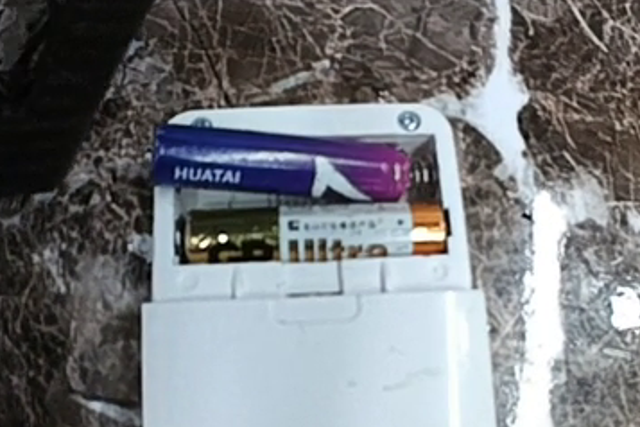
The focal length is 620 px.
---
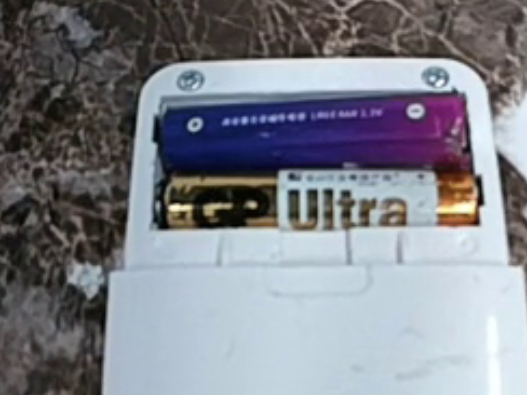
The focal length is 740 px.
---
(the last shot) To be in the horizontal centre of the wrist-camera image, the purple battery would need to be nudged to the left.
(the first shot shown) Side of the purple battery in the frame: left.
